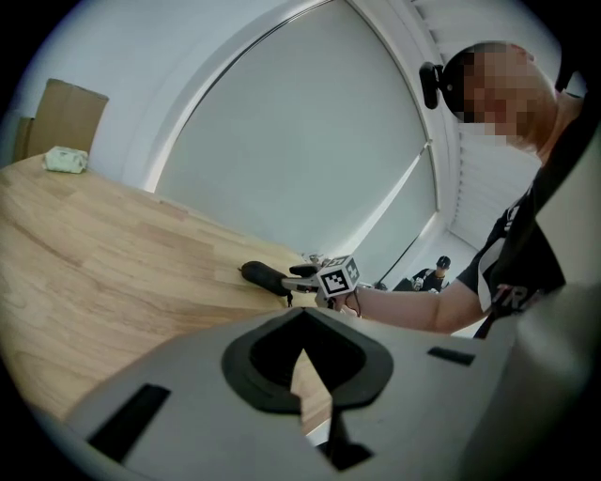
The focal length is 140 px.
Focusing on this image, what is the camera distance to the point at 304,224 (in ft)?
3.578

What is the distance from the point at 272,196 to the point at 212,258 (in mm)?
593

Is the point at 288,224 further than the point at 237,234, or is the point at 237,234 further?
the point at 288,224

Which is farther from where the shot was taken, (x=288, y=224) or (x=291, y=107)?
(x=288, y=224)

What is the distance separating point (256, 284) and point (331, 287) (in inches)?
8.62

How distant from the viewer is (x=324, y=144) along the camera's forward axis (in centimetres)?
80.3

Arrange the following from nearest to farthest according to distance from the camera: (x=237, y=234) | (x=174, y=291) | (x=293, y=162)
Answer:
(x=174, y=291)
(x=237, y=234)
(x=293, y=162)

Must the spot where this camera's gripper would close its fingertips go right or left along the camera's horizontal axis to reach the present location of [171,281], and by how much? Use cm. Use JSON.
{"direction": "left", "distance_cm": 27.8}

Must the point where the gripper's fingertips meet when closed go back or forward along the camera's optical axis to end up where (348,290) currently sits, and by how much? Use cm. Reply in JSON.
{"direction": "forward", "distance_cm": 17.4}

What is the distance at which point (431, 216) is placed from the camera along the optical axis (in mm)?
2143

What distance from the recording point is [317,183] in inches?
37.15

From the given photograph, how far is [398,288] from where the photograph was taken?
8.589 ft

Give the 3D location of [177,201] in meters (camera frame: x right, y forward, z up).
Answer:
(-0.670, 0.622, 0.203)

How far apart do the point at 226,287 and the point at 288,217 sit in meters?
0.730

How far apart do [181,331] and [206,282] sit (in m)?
0.134

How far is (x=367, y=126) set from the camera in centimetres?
82.6

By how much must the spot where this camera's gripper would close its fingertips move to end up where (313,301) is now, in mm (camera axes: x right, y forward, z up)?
(41, 401, -185)

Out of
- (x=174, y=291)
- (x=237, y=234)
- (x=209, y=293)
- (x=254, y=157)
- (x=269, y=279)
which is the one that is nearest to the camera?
(x=174, y=291)

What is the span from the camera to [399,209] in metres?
1.545

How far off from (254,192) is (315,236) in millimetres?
622

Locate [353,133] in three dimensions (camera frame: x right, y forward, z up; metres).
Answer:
(0.374, 0.828, 0.735)

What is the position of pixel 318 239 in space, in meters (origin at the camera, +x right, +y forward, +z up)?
(0.164, 1.243, -0.006)

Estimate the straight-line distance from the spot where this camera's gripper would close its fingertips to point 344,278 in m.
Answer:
0.199

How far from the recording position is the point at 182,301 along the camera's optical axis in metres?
0.216

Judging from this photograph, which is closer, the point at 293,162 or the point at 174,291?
the point at 174,291

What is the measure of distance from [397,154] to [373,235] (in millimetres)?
928

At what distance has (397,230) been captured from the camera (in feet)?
5.969
